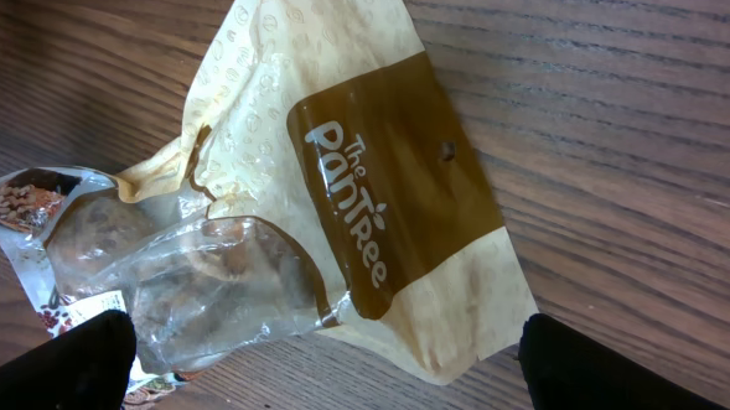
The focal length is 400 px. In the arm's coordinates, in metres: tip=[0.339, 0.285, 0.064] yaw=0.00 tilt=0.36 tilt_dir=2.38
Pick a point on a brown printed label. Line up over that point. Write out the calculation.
Brown printed label: pixel (392, 172)
Going straight down, the gripper lands at: (353, 286)
Offset right in the picture ≈ 0.009 m
Offset up in the picture ≈ 0.032 m
Picture right, in the arm's axes = (cos(yaw), sin(yaw)) = (cos(0.00), sin(0.00)) = (1.000, 0.000)
Picture up, in the arm's axes = (-sin(yaw), cos(yaw)) = (0.000, 1.000)
Move = offset right · picture right + offset up · picture up = 0.009 · (1.000, 0.000) + 0.032 · (0.000, 1.000) = (0.009, 0.032) m
New position = tip + move = (0.339, 0.285) + (0.009, 0.032) = (0.348, 0.317) m
Length of the move = √(0.009² + 0.032²) = 0.033 m
Lined up to begin with (within 0.02 m)? 0.033 ≥ 0.02, so no
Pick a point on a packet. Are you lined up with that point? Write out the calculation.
Packet: pixel (310, 216)
Going straight down, the gripper lands at: (353, 286)
Offset right in the picture ≈ -0.014 m
Offset up in the picture ≈ 0.019 m
Picture right, in the arm's axes = (cos(yaw), sin(yaw)) = (cos(0.00), sin(0.00)) = (1.000, 0.000)
Picture up, in the arm's axes = (-sin(yaw), cos(yaw)) = (0.000, 1.000)
Move = offset right · picture right + offset up · picture up = -0.014 · (1.000, 0.000) + 0.019 · (0.000, 1.000) = (-0.014, 0.019) m
New position = tip + move = (0.339, 0.285) + (-0.014, 0.019) = (0.325, 0.304) m
Length of the move = √((-0.014)² + 0.019²) = 0.024 m
Lined up (within 0.02 m)? 0.024 ≥ 0.02, so no
